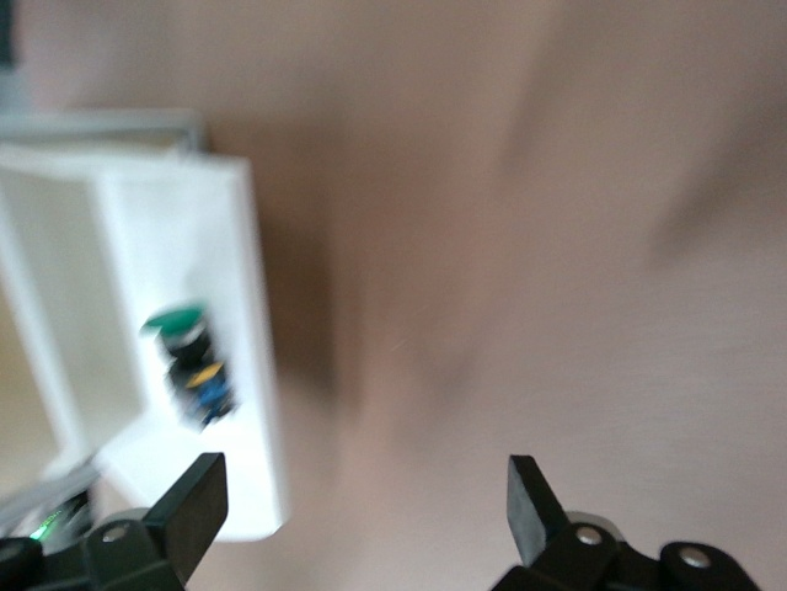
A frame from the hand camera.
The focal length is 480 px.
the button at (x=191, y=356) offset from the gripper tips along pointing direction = 180 millimeters
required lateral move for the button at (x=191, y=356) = Left
